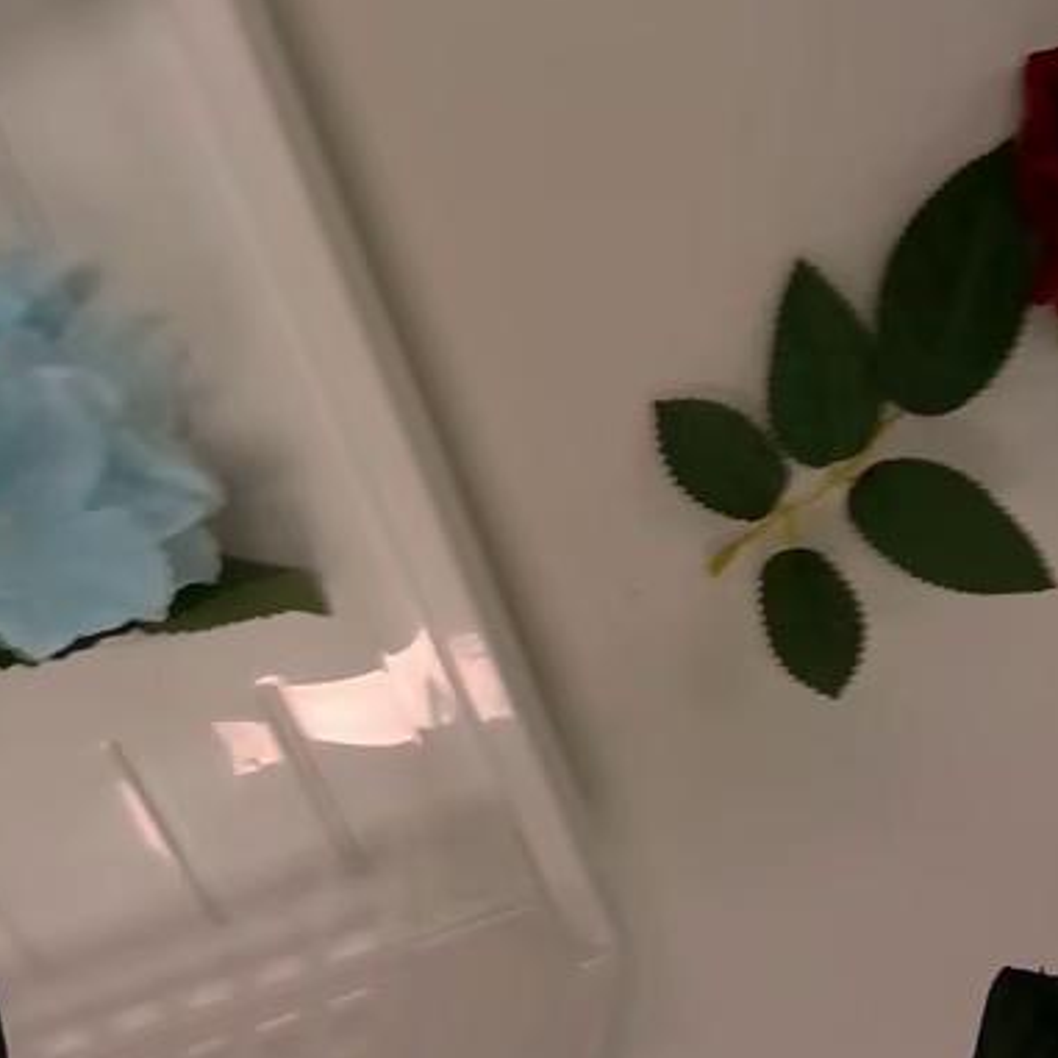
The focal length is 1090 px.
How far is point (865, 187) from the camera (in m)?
0.293
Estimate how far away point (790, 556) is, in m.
0.319
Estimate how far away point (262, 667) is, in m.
0.317
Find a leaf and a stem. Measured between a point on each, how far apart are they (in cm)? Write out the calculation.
Leaf: at (923, 517), depth ≈ 30.6 cm
Stem: at (790, 512), depth ≈ 31.8 cm
Offset across the image ≈ 3.4 cm
Depth offset = 31.8 - 30.6 = 1.2 cm
Straight-line distance = sqrt(offset across the image^2 + depth offset^2) = sqrt(3.4^2 + 1.2^2) = 3.6 cm
